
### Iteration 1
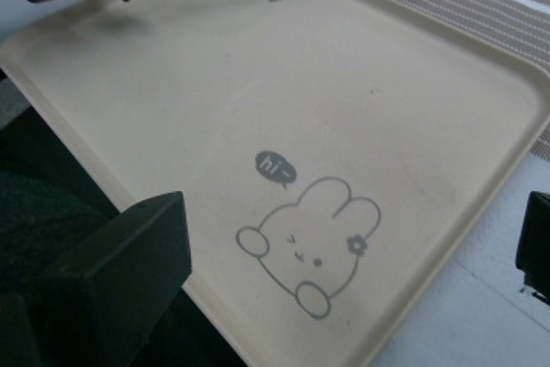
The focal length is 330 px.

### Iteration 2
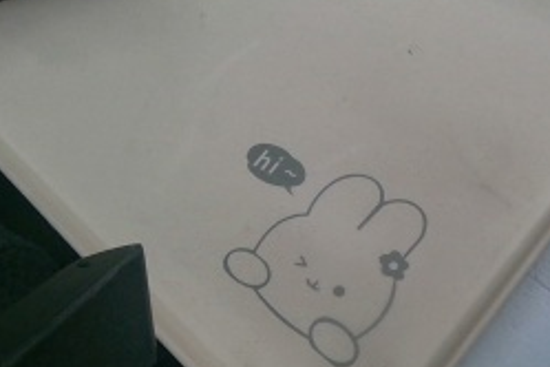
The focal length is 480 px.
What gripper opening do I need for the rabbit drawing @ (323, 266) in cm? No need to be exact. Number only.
7

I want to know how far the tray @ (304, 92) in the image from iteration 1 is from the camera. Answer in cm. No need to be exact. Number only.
25

